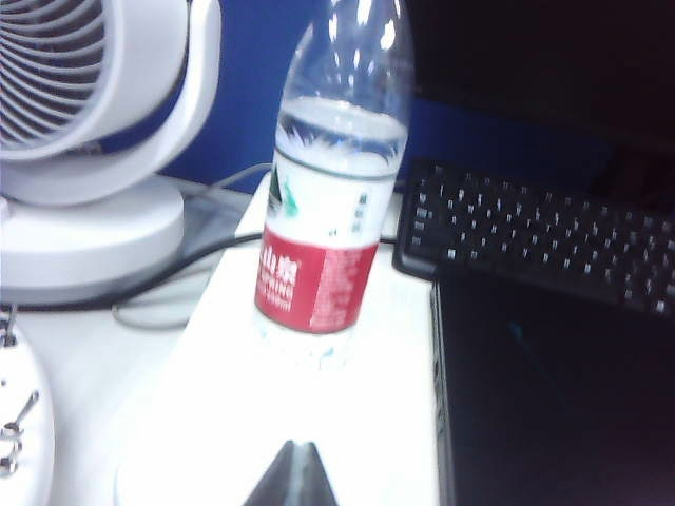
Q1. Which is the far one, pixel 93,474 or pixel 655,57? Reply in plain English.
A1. Between pixel 93,474 and pixel 655,57, the greater distance from the camera belongs to pixel 655,57.

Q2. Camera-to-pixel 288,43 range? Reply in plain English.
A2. In this image, the depth of pixel 288,43 is roughly 52.1cm.

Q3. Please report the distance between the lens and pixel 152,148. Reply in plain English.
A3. Along the camera's viewing axis, pixel 152,148 is 37.9cm out.

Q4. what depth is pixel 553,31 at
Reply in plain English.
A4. Seen from the camera, pixel 553,31 lies at a depth of 39.4cm.

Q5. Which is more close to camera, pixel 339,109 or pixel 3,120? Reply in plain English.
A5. Weighing pixel 339,109 against pixel 3,120 for camera distance, the nearer is pixel 339,109.

